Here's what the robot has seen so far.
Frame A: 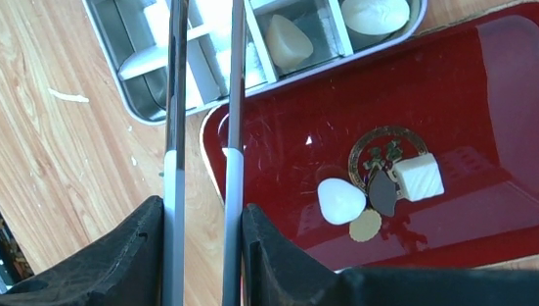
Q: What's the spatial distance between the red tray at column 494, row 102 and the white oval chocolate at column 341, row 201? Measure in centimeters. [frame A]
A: Approximately 11.9 centimetres.
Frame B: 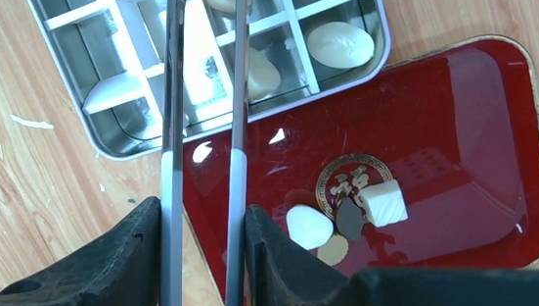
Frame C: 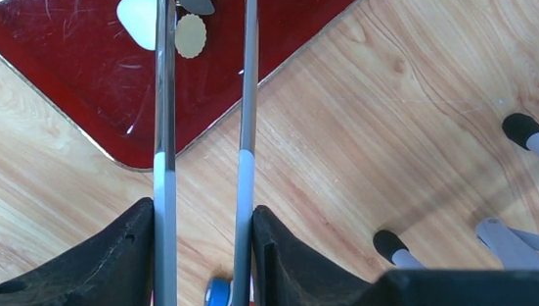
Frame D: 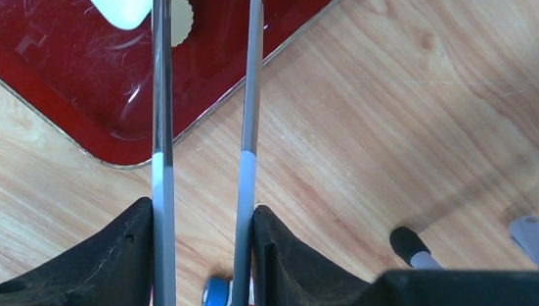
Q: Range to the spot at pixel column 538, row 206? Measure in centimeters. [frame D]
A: Approximately 31.5 centimetres.
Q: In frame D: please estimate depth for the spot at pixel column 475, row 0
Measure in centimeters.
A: Approximately 24.1 centimetres.
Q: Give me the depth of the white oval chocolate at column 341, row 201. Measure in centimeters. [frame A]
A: Approximately 29.9 centimetres.
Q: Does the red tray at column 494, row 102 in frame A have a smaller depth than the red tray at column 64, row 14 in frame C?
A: No.
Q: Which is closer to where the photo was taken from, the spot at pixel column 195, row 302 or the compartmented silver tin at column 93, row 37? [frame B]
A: The compartmented silver tin at column 93, row 37.
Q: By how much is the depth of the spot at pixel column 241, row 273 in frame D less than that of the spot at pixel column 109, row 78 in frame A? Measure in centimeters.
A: 17.8 centimetres.
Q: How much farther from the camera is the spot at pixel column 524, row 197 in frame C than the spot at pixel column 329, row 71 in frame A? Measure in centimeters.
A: 6.3 centimetres.
